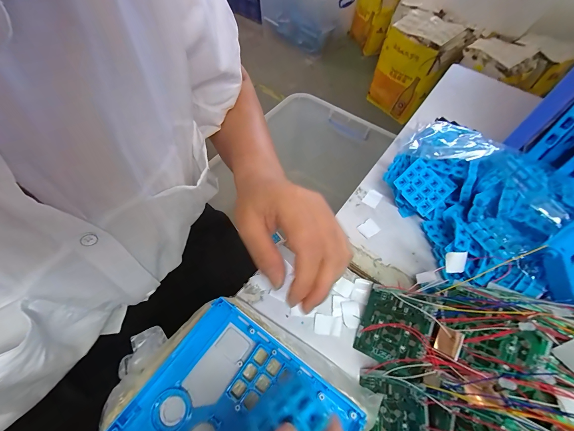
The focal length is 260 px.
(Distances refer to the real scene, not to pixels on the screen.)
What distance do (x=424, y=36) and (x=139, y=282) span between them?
155.5 cm

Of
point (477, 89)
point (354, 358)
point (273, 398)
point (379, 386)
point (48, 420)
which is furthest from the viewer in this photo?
point (477, 89)

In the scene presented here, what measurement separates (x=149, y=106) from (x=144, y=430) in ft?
0.85

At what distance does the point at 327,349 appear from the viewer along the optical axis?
28.1cm

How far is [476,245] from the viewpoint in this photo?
303 mm

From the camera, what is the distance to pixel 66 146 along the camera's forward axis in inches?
6.84

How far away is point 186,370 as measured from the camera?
238 mm

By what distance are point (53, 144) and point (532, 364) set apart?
14.84 inches

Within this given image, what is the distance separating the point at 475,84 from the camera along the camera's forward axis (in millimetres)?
603

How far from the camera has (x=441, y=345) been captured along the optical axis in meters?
0.22

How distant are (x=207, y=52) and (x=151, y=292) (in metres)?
0.24

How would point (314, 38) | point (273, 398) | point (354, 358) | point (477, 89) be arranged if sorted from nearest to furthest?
point (273, 398) < point (354, 358) < point (477, 89) < point (314, 38)

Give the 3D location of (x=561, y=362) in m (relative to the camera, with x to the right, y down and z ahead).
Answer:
(0.206, 0.110, 0.196)

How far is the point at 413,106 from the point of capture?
4.680 feet

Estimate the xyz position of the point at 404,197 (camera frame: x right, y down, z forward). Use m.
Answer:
(0.156, -0.024, 0.346)

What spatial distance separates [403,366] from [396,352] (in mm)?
13

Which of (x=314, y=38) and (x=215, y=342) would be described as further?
(x=314, y=38)

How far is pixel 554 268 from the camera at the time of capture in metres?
0.25

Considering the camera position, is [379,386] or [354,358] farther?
[354,358]

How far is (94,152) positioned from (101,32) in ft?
0.25

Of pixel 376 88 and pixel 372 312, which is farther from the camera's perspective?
pixel 376 88

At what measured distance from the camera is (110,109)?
184 millimetres

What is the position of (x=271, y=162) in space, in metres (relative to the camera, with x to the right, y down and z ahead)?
(-0.017, -0.056, 0.279)
